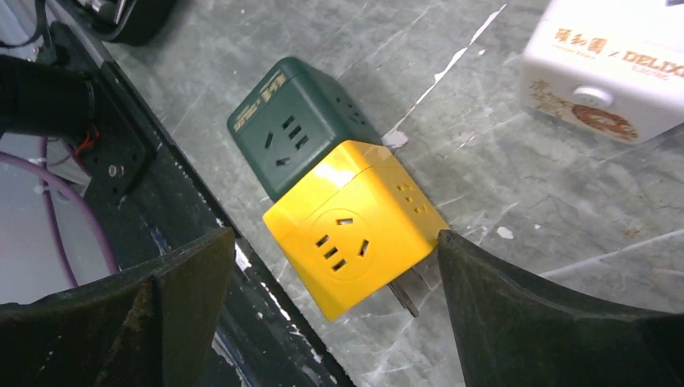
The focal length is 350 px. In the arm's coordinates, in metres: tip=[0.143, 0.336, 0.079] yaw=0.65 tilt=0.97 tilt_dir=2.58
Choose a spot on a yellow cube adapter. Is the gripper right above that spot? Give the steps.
Yellow cube adapter: at (355, 223)
Spot straight below the gripper: (339, 234)
Gap right in the image: about 0.007 m
Gap up in the image: about 0.005 m
Image right, in the arm's axes = (cos(yaw), sin(yaw)) = (cos(0.65), sin(0.65)) = (0.796, 0.605)
Image up, in the arm's axes = (-sin(yaw), cos(yaw)) = (-0.605, 0.796)
Move = gap right * image right + gap up * image up = 0.007 * (0.796, 0.605) + 0.005 * (-0.605, 0.796) = (0.003, 0.008) m
Target = tip + move = (0.143, 0.336) + (0.003, 0.008) = (0.146, 0.344) m
Length of the move = sqrt(0.003^2 + 0.008^2) = 0.009 m
Lined up (within 0.02 m)? 0.009 < 0.02, so yes
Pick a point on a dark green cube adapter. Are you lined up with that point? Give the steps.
Dark green cube adapter: at (298, 114)
Spot straight below the gripper: (339, 234)
Gap right in the image: about -0.023 m
Gap up in the image: about 0.055 m
Image right, in the arm's axes = (cos(yaw), sin(yaw)) = (cos(0.65), sin(0.65)) = (0.796, 0.605)
Image up, in the arm's axes = (-sin(yaw), cos(yaw)) = (-0.605, 0.796)
Move = gap right * image right + gap up * image up = -0.023 * (0.796, 0.605) + 0.055 * (-0.605, 0.796) = (-0.052, 0.030) m
Target = tip + move = (0.143, 0.336) + (-0.052, 0.030) = (0.091, 0.366) m
Length of the move = sqrt((-0.052)^2 + 0.030^2) = 0.060 m
Lined up (within 0.02 m)? 0.060 >= 0.02, so no
